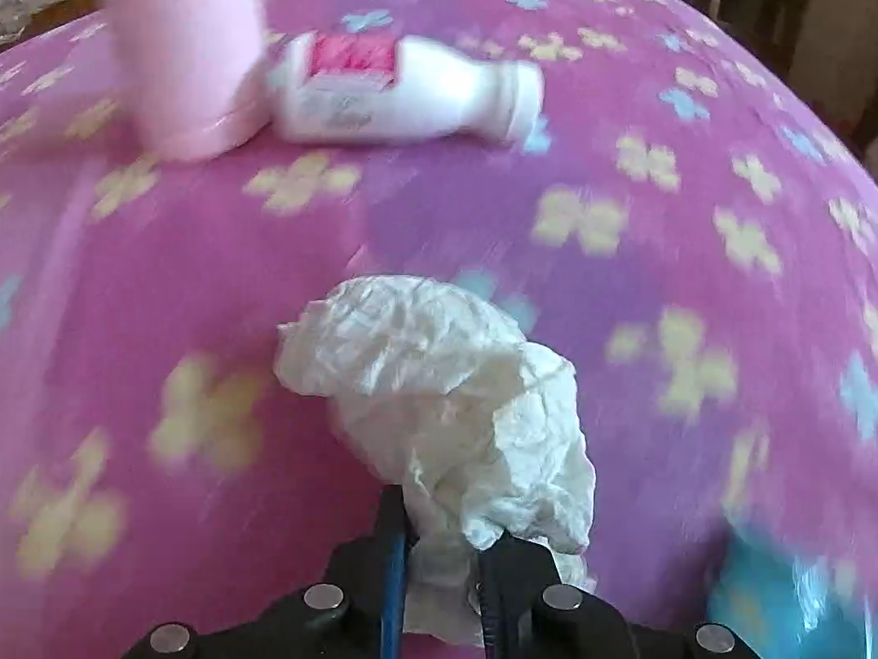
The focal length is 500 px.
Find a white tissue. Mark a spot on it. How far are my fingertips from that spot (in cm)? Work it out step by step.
Where the fingertips would meet: pixel (438, 515), depth ≈ 13.1 cm
White tissue: pixel (461, 412), depth ≈ 10.3 cm
Ahead = object depth - fingertip depth = 10.3 - 13.1 = -2.8 cm
Right of the fingertips ≈ 0.5 cm
Down from the fingertips ≈ -2.9 cm
Straight-line distance = √(ahead² + right² + down²) = √((-2.8)² + 0.5² + (-2.9)²) = 4.1 cm
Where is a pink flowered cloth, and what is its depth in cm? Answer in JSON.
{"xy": [49, 444], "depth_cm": 12.9}
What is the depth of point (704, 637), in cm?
6.5
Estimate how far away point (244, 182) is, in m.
0.19
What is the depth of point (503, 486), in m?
0.09
